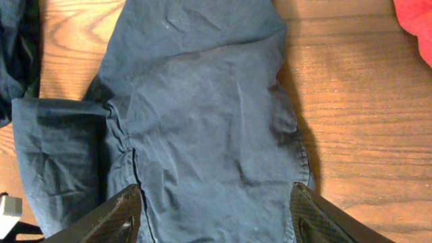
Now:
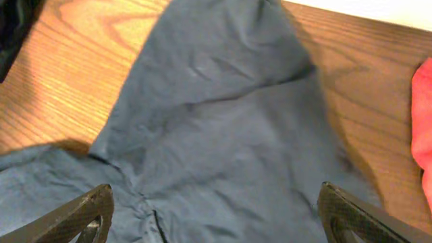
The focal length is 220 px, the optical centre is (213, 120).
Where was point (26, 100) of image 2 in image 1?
hidden
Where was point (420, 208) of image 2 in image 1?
[425, 80]
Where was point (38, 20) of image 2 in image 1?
[44, 53]
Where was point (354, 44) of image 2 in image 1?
out of view
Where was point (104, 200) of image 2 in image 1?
on the gripper
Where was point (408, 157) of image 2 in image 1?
[397, 30]
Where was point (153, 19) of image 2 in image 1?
[119, 9]
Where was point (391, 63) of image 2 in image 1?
out of view
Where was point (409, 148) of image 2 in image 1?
[395, 19]
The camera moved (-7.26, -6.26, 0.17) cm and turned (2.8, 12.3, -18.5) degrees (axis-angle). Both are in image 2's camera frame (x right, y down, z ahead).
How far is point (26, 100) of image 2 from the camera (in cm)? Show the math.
In image 1: hidden, so can't triangulate
Depth by eye: about 34.2 cm
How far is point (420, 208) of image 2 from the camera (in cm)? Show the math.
In image 1: (425, 80)
Lens distortion: small
With the camera's turn undone = (425, 80) rotated by (-2.8, -12.3, 18.5) degrees = (349, 148)
Shift in x = 349 - 420 = -71 px
Pixels from centre = 349 - 213 = 136 px
Depth = (focal length * move right - pixels from centre * move ahead) / shift = (220 * (-7.26) - 136 * 0.17) / (-71) = (-1597.2 - 23.12) / (-71) = -1620.32 / (-71) = 22.8 cm
